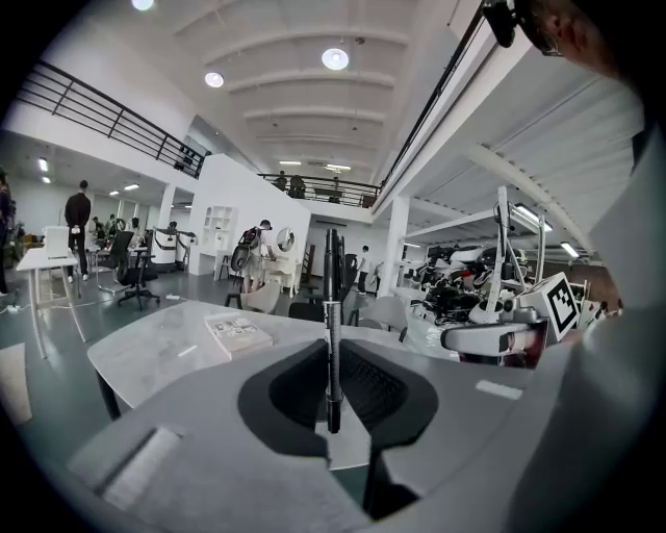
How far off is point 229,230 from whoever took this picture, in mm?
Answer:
3720 millimeters
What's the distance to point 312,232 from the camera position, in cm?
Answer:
549.5 centimeters
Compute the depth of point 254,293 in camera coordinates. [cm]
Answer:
136.4 centimeters
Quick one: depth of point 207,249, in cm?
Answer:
353.5 centimeters
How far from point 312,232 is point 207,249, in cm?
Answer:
335.2 centimeters
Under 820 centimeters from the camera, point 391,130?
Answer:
Yes
